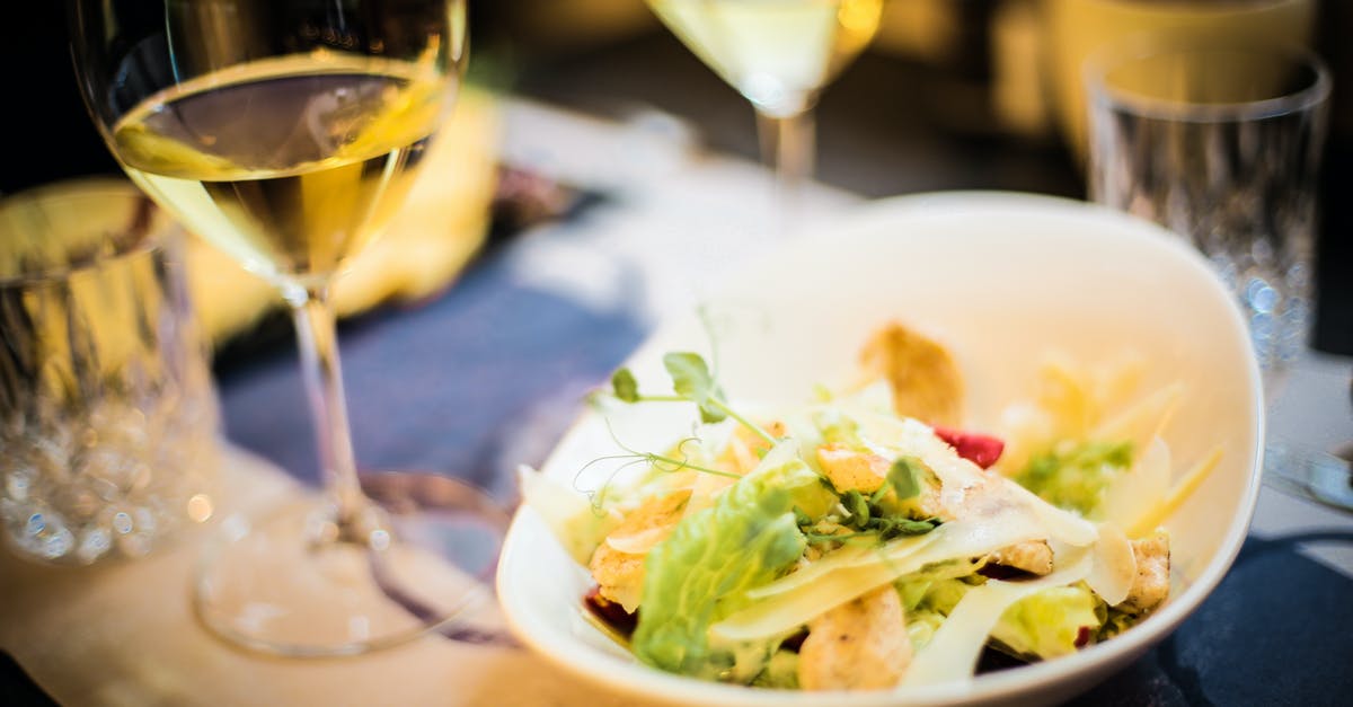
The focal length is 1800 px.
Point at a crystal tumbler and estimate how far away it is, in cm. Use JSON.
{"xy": [1222, 168], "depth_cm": 57.1}
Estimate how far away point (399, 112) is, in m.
0.499
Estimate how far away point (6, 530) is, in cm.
57.5
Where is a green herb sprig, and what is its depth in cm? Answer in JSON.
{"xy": [688, 390], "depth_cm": 46.1}
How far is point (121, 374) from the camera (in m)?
0.550
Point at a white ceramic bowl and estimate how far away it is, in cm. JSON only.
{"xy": [996, 344], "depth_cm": 55.5}
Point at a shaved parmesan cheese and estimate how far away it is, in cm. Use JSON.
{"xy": [874, 574], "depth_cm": 40.4}
